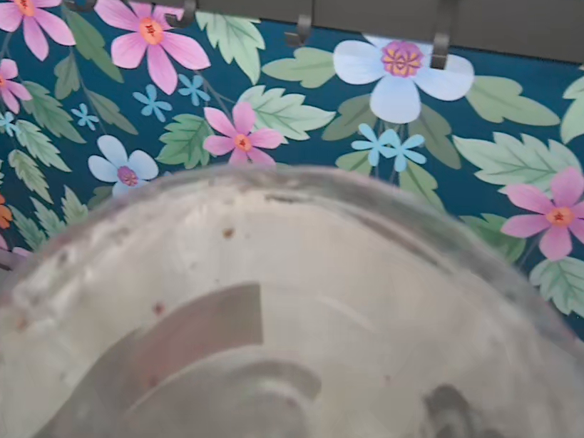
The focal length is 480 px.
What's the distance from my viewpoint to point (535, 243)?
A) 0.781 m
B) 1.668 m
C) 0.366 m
C

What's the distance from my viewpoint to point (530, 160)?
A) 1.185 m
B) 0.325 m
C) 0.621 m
B

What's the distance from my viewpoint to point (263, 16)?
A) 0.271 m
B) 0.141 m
A

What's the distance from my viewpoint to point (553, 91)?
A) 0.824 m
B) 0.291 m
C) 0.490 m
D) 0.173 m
B

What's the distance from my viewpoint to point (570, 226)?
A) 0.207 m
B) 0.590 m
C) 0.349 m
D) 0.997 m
C

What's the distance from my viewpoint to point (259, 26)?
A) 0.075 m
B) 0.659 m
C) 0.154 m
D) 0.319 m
D

